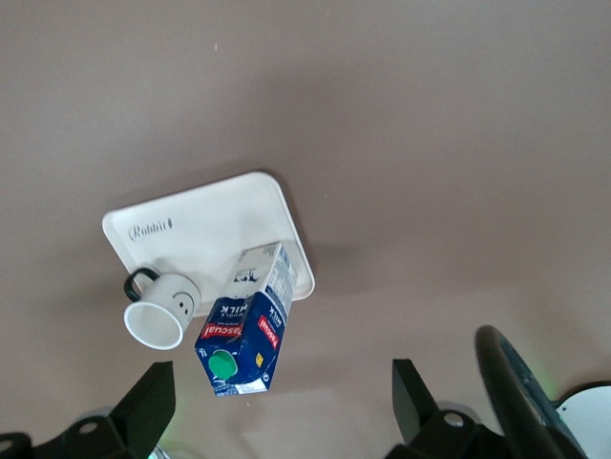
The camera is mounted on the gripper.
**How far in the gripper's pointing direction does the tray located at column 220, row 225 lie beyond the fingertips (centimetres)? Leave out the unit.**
40.6

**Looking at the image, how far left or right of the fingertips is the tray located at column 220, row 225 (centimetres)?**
11.9 left

